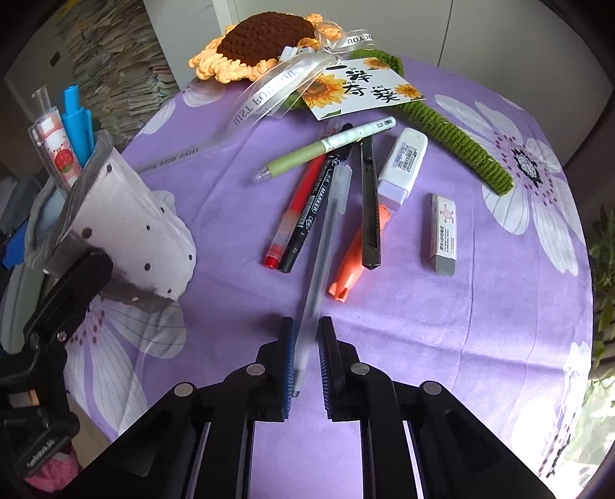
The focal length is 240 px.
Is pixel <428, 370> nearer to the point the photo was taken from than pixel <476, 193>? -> Yes
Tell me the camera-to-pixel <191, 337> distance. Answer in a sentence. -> Pixel <191, 337> has a depth from the camera of 5.1 in.
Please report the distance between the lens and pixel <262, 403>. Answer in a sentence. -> The depth of pixel <262, 403> is 2.8 in.
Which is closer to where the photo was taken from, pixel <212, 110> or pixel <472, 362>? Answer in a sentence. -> Of the two, pixel <212, 110> and pixel <472, 362>, the one nearest the camera is pixel <472, 362>.
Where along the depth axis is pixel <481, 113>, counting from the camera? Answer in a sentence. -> Relative to the camera, pixel <481, 113> sits at a depth of 7.9 in.
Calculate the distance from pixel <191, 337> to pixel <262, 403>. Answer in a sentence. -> The 3D distance between pixel <191, 337> and pixel <262, 403> comes to 3.2 in.
